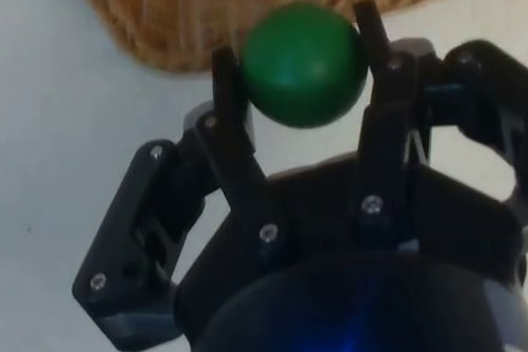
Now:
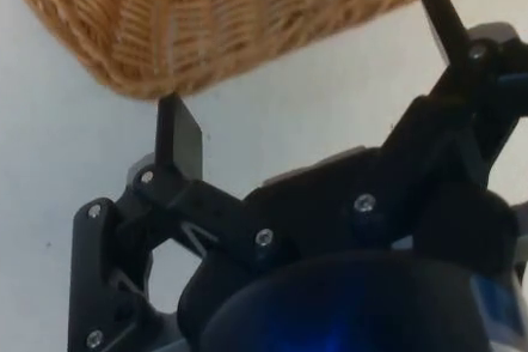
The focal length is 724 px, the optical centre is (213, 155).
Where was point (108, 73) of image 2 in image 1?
[133, 41]
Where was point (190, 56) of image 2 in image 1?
[220, 30]
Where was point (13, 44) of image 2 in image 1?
[14, 1]
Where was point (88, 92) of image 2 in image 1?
[91, 60]
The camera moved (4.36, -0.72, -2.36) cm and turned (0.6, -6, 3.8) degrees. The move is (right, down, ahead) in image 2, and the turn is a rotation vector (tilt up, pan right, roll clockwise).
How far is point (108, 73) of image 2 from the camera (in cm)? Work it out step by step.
Match in image 1: (133, 41)
Lens distortion: small
With the camera's turn undone = (133, 41) rotated by (-0.6, 6, -3.8) degrees = (202, 52)
Parallax in x = 202 - 108 = 94 px
Pixels from centre = 202 - 213 = -11 px
Depth = (focal length * move right - pixels from centre * move ahead) / parallax = (724 * 4.36 - (-11) * (-2.36)) / 94 = (3156.64 - 25.96) / 94 = 3130.68 / 94 = 33.3 cm
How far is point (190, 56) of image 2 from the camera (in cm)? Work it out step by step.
Match in image 1: (220, 30)
Lens distortion: small
With the camera's turn undone = (220, 30) rotated by (-0.6, 6, -3.8) degrees = (288, 34)
Parallax in x = 288 - 190 = 98 px
Pixels from centre = 288 - 213 = 75 px
Depth = (focal length * move right - pixels from centre * move ahead) / parallax = (724 * 4.36 - 75 * (-2.36)) / 98 = (3156.64 - (-177)) / 98 = 3333.64 / 98 = 34.0 cm
